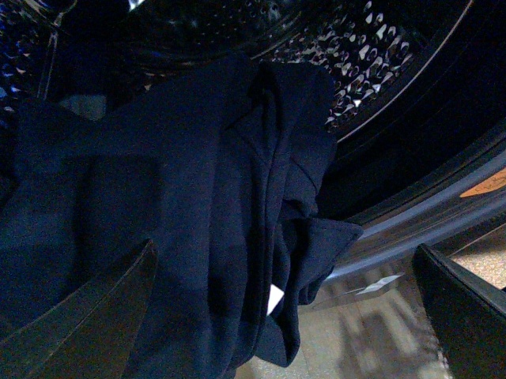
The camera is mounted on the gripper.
Operator check: the yellow-orange sticker at <496, 181> left or right of TCP?
[A] left
[B] right
[B] right
40 mm forward along the gripper axis — would that still leave it short of the small white tag at <277, 294>?
[A] Yes
[B] No
[A] Yes
From the end effector's own viewpoint, up or down to point at the small white tag at <277, 294>?
[A] up
[B] down
[B] down
By how much should the gripper move forward to bring its tips level with the yellow-orange sticker at <496, 181>?
[A] 80 mm
[B] 129 mm
[B] 129 mm
